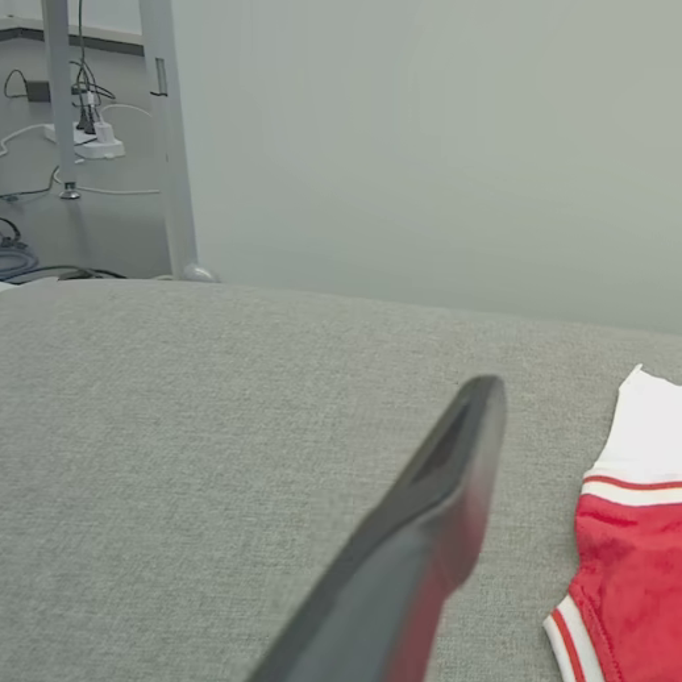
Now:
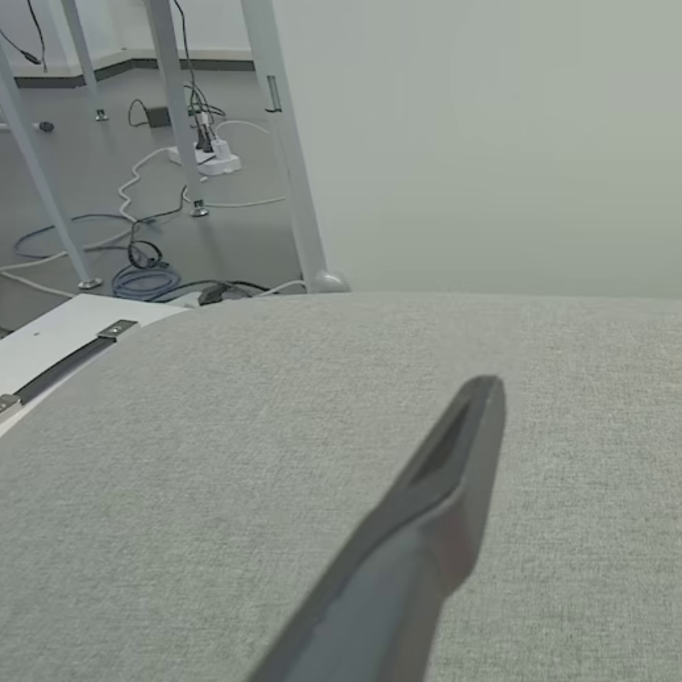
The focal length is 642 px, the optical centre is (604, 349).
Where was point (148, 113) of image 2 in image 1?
[27, 86]
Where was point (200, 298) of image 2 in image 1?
[56, 282]
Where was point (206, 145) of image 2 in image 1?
[87, 126]
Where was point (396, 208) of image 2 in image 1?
[281, 207]
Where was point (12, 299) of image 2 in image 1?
out of view
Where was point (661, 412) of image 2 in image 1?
[512, 418]
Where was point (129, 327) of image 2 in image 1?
out of view
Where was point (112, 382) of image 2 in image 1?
out of view
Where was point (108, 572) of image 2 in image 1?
out of view
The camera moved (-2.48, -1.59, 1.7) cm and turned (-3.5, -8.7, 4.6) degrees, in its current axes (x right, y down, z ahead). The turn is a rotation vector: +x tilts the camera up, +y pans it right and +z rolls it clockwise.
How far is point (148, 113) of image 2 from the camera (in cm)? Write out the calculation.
Match in image 1: (27, 86)
Lens distortion: too large to triangulate
Depth ≈ 209.4 cm
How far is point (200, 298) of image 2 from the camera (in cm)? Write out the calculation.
Match in image 1: (56, 282)
Lens distortion: too large to triangulate
Depth ≈ 108.8 cm
